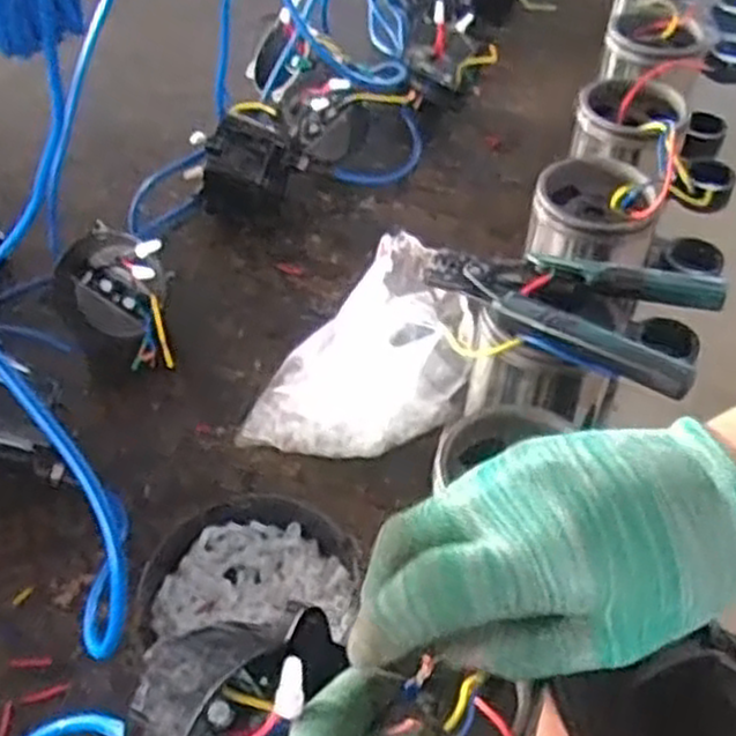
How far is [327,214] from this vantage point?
2.935ft

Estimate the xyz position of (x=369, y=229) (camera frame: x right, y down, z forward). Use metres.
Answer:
(0.001, -0.143, 0.896)

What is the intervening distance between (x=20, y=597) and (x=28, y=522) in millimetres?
58

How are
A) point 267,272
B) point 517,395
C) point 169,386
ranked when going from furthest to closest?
1. point 267,272
2. point 169,386
3. point 517,395

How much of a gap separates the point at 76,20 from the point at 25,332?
295 millimetres

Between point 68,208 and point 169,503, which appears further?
point 68,208

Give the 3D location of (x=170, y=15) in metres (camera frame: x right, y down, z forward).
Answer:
(-0.255, -0.456, 1.124)

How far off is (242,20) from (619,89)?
59.8 cm

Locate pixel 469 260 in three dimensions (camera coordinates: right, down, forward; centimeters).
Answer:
(6.6, -7.0, 56.7)

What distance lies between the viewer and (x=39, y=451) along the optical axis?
2.095 feet

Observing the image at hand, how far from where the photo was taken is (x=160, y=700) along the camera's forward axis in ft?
1.071

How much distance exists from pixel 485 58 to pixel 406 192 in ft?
0.675

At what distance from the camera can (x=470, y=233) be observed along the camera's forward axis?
89.3 centimetres

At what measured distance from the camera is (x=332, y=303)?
0.815m

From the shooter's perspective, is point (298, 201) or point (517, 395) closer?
point (517, 395)

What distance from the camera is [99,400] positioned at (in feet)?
2.370

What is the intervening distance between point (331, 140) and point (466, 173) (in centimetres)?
15.1

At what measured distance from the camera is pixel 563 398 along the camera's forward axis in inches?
23.78

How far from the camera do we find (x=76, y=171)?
92.5 centimetres

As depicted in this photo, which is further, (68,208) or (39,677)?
(68,208)

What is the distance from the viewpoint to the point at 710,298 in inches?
21.12

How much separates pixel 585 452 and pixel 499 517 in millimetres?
46

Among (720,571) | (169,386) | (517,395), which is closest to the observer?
(720,571)
